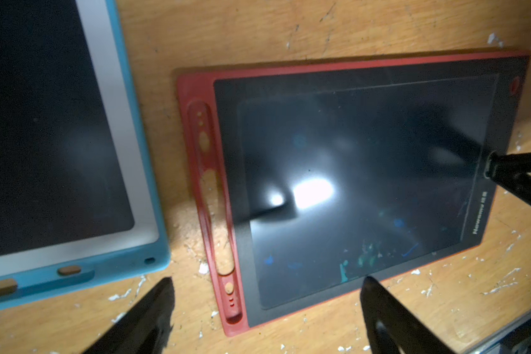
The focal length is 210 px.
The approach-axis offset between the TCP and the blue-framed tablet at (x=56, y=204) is 1.0 cm.
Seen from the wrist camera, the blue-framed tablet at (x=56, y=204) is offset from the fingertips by 8.5 cm left.
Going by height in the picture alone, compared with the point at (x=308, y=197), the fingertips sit lower.
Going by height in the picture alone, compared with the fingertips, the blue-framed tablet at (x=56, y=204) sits higher.
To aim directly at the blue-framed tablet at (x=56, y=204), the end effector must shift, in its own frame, up.
